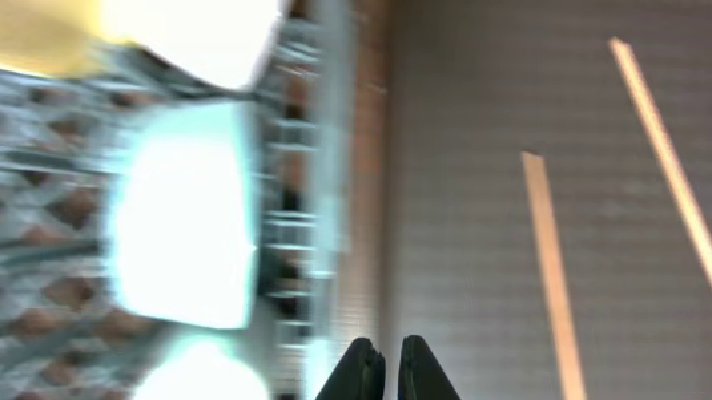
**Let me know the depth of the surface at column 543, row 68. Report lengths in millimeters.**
Approx. 314 mm.

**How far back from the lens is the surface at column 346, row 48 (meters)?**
Approx. 0.310 m.

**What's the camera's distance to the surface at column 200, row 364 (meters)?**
Approx. 0.206 m.

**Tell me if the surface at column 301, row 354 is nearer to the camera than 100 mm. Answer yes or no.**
No.

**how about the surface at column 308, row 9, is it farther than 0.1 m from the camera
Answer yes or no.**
Yes.

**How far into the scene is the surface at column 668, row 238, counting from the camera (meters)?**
Approx. 0.312 m.

